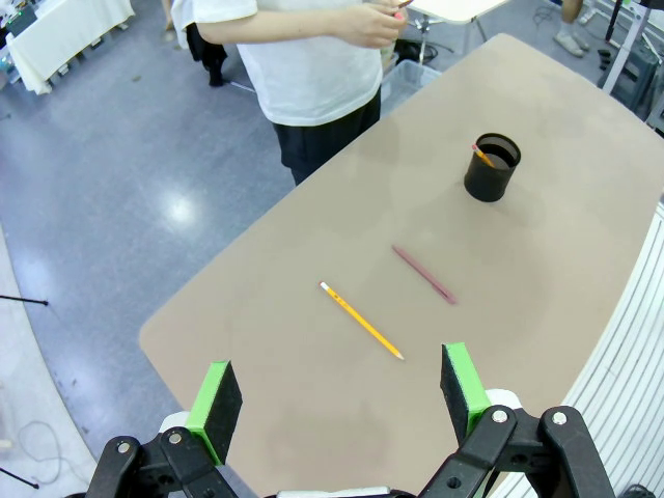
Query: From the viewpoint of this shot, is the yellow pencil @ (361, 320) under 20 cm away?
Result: no
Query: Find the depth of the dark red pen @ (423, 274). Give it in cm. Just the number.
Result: 61
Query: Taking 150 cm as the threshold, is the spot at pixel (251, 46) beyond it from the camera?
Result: no
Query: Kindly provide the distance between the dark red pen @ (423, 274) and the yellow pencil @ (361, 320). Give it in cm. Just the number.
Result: 13
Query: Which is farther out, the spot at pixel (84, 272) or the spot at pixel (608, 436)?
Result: spot at pixel (84, 272)
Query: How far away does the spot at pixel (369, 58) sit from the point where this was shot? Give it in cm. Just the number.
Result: 82
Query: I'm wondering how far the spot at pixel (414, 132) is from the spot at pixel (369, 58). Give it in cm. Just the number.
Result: 25
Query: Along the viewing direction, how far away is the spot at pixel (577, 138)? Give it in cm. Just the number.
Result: 71
